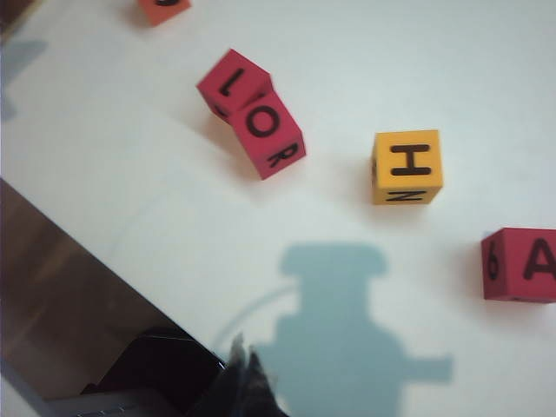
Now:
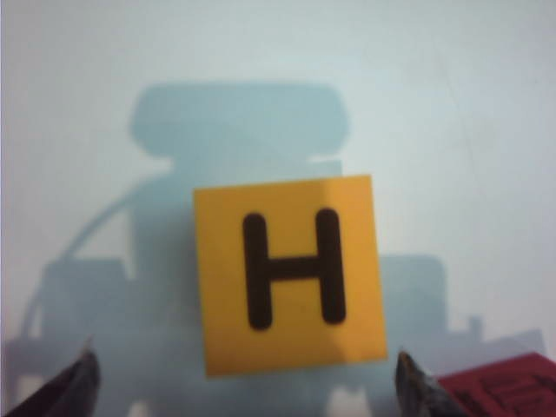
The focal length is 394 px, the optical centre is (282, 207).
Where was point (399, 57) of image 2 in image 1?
[505, 112]
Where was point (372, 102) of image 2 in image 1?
[489, 126]
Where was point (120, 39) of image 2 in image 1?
[388, 84]
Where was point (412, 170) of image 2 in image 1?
[502, 157]
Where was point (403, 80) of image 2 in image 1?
[506, 121]
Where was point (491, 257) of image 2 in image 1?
[533, 201]
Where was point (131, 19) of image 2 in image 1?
[395, 78]
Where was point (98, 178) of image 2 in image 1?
[366, 130]
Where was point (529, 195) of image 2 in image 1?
out of view
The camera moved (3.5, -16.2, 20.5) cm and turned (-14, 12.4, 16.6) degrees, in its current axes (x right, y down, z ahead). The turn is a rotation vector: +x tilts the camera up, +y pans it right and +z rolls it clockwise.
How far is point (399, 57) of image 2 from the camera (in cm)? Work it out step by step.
Same point in image 1: (505, 112)
Lens distortion: small
Corrected for the turn = (505, 112) rotated by (14, -12.4, -16.6) degrees = (372, -35)
Disparity in y = -35 − 57 = -92 px
Pixels from centre = -35 − 207 = -242 px
Depth = (focal length × move down − pixels from centre × move ahead) / disparity = (394 × (-16.2) − (-242) × 20.5) / (-92) = (-6382.8 − (-4961)) / (-92) = -1421.8 / (-92) = 15.5 cm
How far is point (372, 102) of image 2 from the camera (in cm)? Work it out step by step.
Same point in image 1: (489, 126)
Lens distortion: small
Corrected for the turn = (489, 126) rotated by (14, -12.4, -16.6) degrees = (360, -16)
Disparity in y = -16 − 102 = -118 px
Pixels from centre = -16 − 207 = -223 px
Depth = (focal length × move down − pixels from centre × move ahead) / disparity = (394 × (-16.2) − (-223) × 20.5) / (-118) = (-6382.8 − (-4571.5)) / (-118) = -1811.3 / (-118) = 15.3 cm
